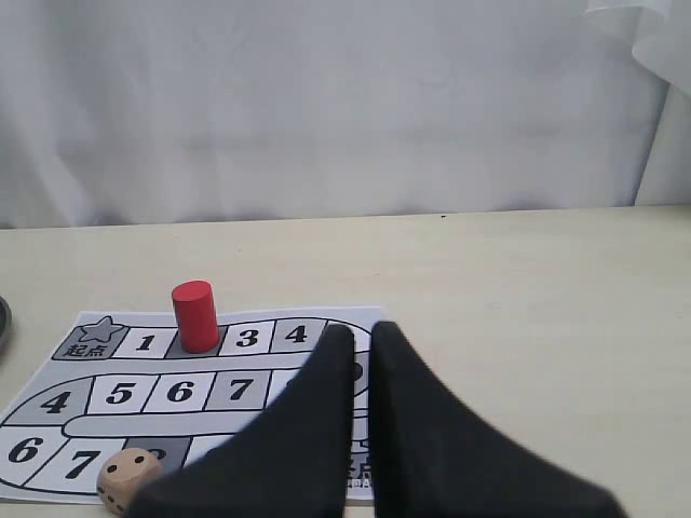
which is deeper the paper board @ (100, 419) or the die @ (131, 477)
paper board
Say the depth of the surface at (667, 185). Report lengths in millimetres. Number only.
721
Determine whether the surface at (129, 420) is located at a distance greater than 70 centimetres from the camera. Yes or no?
no
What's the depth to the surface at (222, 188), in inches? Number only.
28.5
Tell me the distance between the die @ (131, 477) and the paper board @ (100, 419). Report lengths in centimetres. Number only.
10.2
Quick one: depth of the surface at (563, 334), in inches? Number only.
19.0
